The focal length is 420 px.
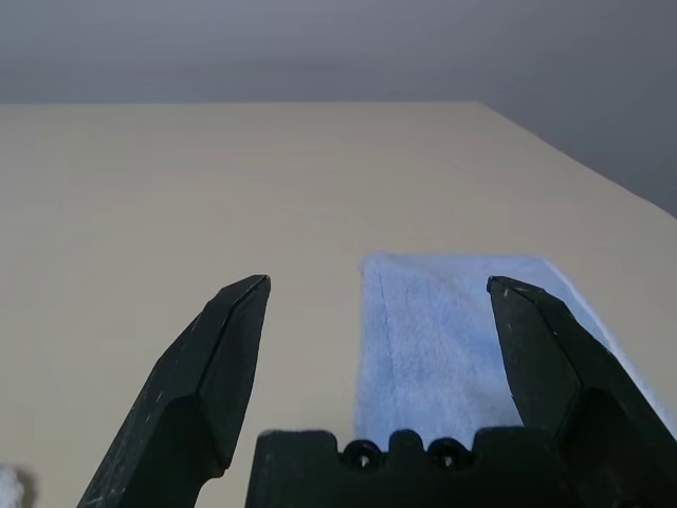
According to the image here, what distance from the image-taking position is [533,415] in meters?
0.095

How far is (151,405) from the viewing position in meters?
0.074

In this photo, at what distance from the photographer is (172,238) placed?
37.8 centimetres

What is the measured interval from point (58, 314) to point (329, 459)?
28.4 cm

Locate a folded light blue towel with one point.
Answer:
[444,329]

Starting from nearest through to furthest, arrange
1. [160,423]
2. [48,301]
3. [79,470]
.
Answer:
1. [160,423]
2. [79,470]
3. [48,301]

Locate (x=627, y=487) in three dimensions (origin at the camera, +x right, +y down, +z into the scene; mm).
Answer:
(50, 39, 70)

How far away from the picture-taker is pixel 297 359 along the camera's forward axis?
0.798 feet

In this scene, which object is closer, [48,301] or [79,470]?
[79,470]

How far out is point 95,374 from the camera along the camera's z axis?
0.232 meters

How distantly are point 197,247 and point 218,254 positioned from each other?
0.025 metres

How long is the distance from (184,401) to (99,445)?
0.506ft

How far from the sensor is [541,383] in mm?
93

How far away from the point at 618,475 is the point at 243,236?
339 millimetres

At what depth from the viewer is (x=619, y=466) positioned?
0.073 meters

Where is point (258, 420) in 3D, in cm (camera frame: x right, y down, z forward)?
(-3.6, 8.2, 20.7)

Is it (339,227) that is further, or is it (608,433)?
(339,227)

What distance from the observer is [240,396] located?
103 mm
